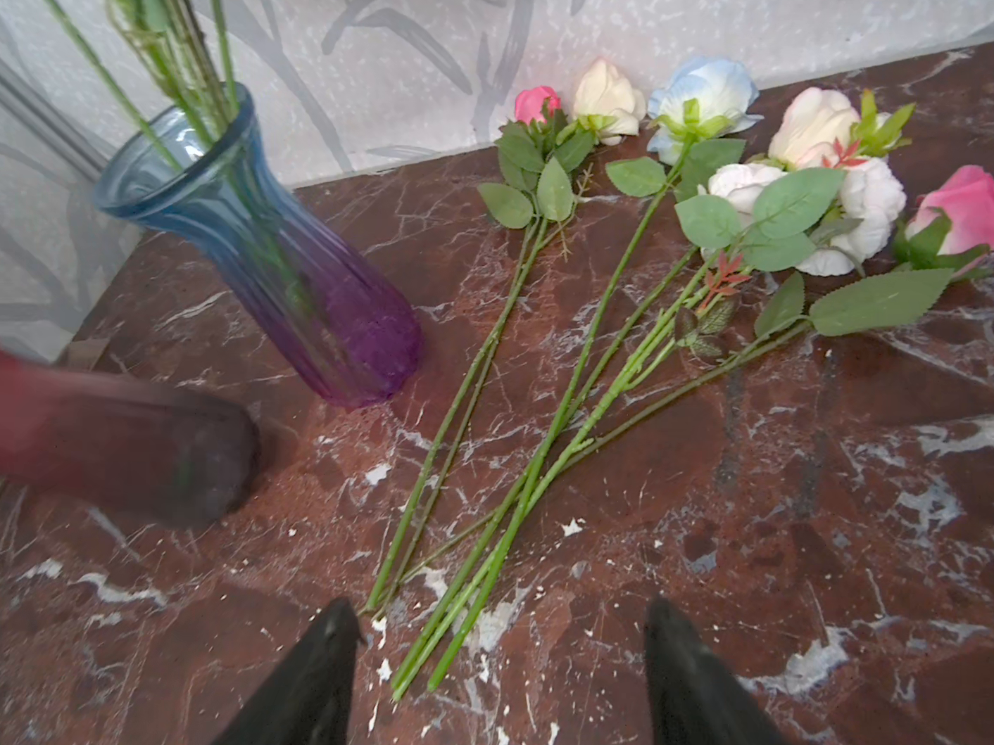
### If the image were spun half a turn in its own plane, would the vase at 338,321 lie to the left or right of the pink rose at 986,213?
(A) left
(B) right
B

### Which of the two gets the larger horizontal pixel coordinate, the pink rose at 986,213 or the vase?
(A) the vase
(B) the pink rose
B

